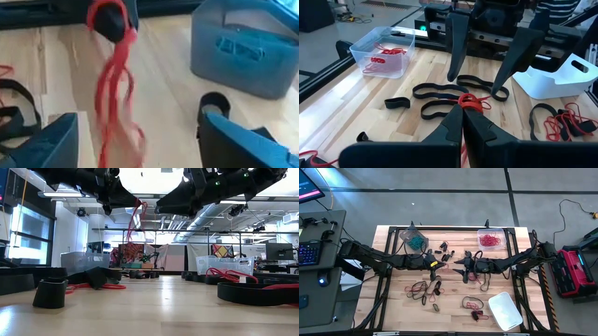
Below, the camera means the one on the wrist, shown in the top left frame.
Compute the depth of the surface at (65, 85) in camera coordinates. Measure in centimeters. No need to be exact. Roughly 41 centimeters.
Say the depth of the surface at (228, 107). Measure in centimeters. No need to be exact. Roughly 38 centimeters.
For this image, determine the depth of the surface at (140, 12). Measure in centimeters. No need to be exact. Roughly 57 centimeters.
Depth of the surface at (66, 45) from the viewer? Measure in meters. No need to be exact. Roughly 0.49 meters.
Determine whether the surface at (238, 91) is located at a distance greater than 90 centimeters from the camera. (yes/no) No.
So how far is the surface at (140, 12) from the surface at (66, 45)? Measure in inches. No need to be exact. Roughly 6 inches.
